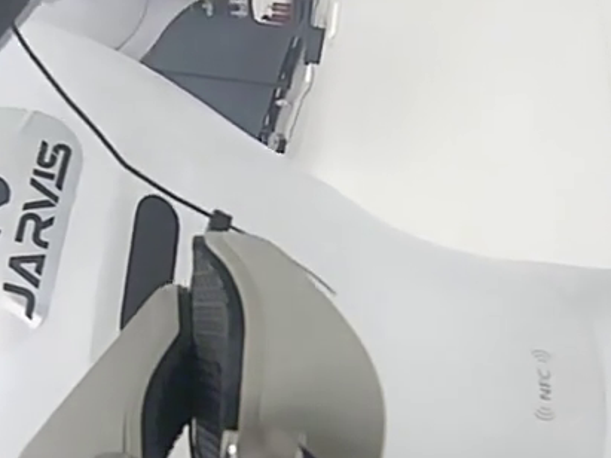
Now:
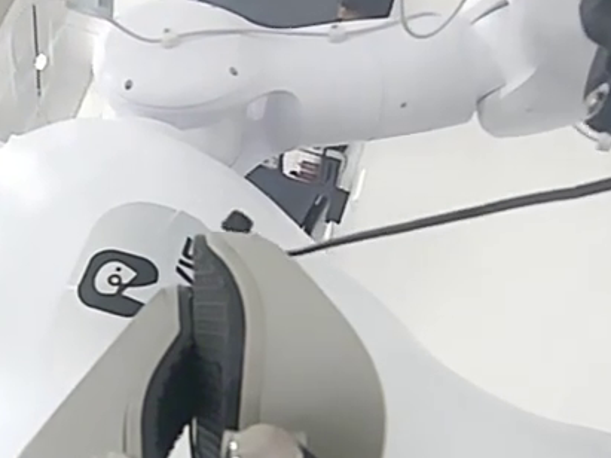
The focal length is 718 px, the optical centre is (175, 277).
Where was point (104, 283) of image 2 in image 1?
out of view
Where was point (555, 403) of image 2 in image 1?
[547, 218]
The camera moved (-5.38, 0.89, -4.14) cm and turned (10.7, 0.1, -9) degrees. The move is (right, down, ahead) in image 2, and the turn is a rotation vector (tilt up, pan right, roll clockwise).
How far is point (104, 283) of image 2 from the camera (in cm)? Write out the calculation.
Match in image 1: out of view, so can't triangulate
Depth ≈ 30.8 cm
